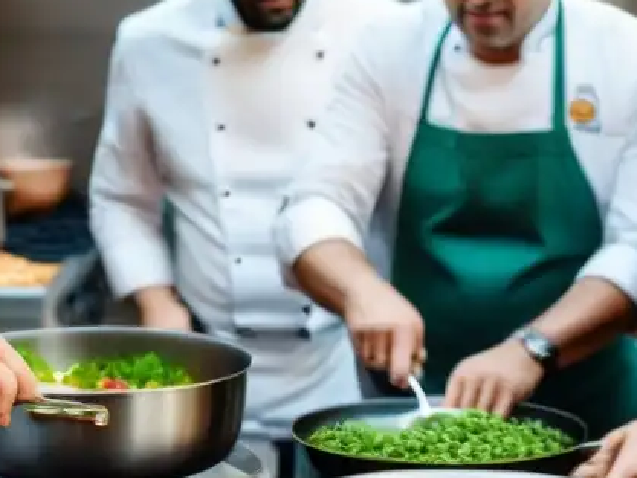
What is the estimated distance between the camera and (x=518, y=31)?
262cm

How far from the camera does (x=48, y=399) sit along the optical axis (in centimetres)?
155

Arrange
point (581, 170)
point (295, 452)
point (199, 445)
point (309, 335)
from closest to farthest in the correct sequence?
point (199, 445) < point (295, 452) < point (581, 170) < point (309, 335)

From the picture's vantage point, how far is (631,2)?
4081 mm

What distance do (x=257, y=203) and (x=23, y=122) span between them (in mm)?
1063

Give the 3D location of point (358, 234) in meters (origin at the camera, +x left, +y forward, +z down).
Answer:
(-0.07, 2.72, -0.01)

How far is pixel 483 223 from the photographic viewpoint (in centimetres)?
265

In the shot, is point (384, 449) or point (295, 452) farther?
point (295, 452)

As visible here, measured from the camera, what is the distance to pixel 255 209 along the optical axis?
11.1 feet

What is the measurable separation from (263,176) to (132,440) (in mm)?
1906

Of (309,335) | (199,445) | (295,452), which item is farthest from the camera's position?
(309,335)

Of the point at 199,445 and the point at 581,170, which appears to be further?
the point at 581,170

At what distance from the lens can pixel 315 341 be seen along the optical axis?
11.0 feet

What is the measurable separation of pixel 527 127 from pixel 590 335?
0.44m

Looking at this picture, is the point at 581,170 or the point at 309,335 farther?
the point at 309,335

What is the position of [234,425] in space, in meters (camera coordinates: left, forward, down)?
(0.09, 1.66, 0.20)

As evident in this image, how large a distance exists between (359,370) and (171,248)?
3.55ft

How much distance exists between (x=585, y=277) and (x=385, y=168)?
18.2 inches

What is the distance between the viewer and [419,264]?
106 inches

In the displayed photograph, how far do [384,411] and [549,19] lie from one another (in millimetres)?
1057

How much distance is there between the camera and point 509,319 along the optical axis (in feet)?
8.52

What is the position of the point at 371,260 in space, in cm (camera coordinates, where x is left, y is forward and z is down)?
(-10, 284, 4)

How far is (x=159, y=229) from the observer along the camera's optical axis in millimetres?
3569
